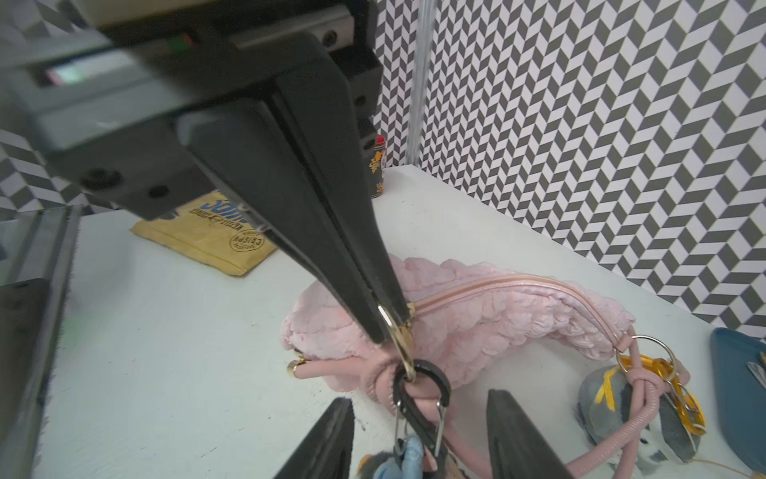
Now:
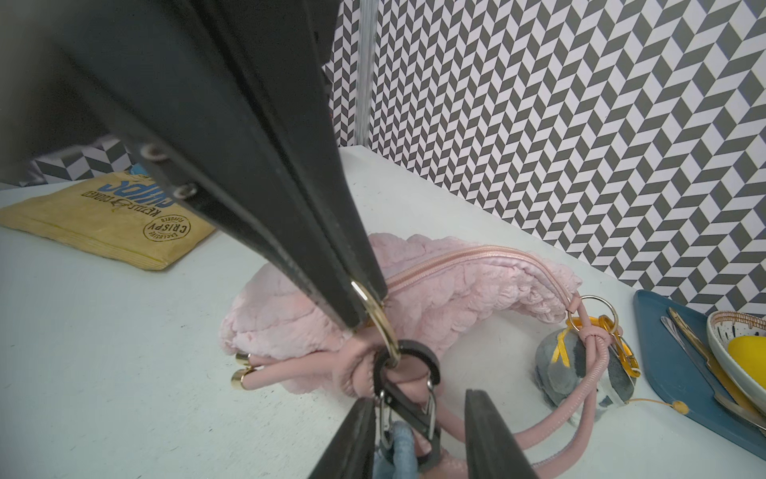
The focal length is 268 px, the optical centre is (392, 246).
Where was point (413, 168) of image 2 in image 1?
[461, 186]
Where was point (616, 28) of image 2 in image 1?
[688, 38]
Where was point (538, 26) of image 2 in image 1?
[596, 43]
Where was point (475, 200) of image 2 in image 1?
[524, 219]
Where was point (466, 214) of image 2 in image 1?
[513, 233]
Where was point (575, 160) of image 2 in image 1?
[639, 179]
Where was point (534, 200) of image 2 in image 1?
[589, 221]
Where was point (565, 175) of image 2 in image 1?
[626, 195]
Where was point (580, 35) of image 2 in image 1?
[645, 49]
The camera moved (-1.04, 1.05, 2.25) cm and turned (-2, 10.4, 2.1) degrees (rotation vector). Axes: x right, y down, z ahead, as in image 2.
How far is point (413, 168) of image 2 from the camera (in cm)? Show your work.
Same point in image 1: (461, 186)
Lens distortion: small
With the camera's turn undone = (461, 186) rotated by (2, -10.4, -2.1) degrees = (409, 176)
Disparity in y = 176 - 168 = 8 px, too small to triangulate
Estimated depth ≈ 68.6 cm
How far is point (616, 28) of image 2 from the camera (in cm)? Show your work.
Same point in image 1: (688, 38)
Lens distortion: small, but non-square pixels can throw off triangulation
Estimated depth ≈ 38.2 cm
